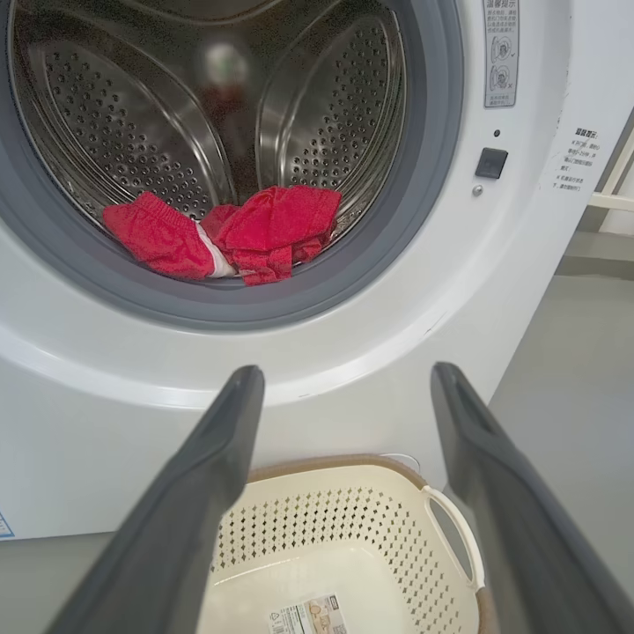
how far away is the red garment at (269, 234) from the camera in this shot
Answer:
40.0 cm or so.
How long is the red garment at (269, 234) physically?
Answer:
11.1 cm, roughly.
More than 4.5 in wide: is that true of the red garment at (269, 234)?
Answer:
No
